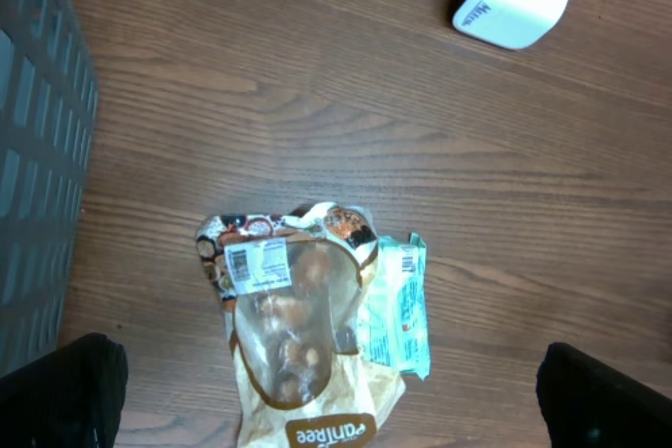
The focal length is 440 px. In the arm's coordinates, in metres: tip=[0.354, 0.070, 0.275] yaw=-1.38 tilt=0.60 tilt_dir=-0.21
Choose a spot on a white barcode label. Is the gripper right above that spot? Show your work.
White barcode label: pixel (255, 259)
Where the gripper would land: (241, 278)
Error right in the picture ≈ 0.010 m
Error up in the picture ≈ 0.014 m
Picture right, in the arm's axes = (cos(yaw), sin(yaw)) = (cos(-1.38), sin(-1.38)) = (0.190, -0.982)
Picture up, in the arm's axes = (-sin(yaw), cos(yaw)) = (0.982, 0.190)
Move = error right × picture right + error up × picture up = 0.010 × (0.190, -0.982) + 0.014 × (0.982, 0.190) = (0.016, -0.007) m
Target = tip + move = (0.354, 0.070) + (0.016, -0.007) = (0.370, 0.063) m
Distance to move = √(0.016² + (-0.007)²) = 0.017 m
Lined up (within 0.02 m)? 0.017 < 0.02, so yes
